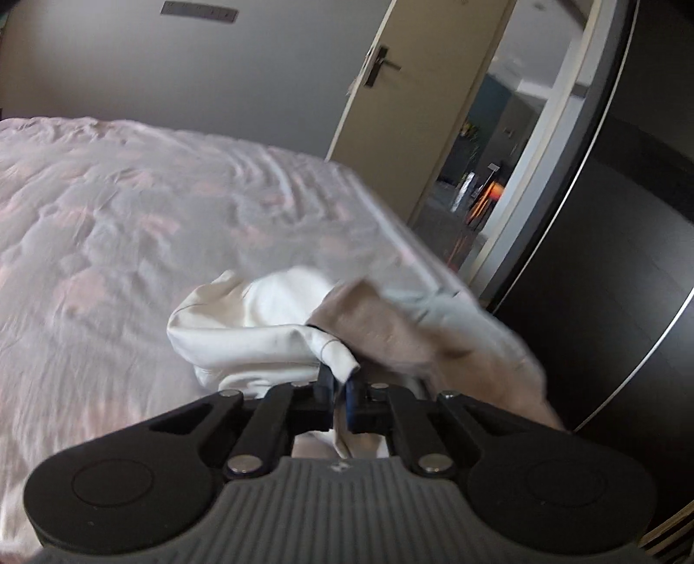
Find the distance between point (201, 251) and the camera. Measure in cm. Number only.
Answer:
40.6
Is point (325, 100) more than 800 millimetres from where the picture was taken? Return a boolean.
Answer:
true
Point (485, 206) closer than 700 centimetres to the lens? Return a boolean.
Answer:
true
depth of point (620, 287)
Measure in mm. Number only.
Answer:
936
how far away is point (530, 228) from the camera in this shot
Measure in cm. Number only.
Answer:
136.9
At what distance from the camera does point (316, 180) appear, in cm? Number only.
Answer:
84.6
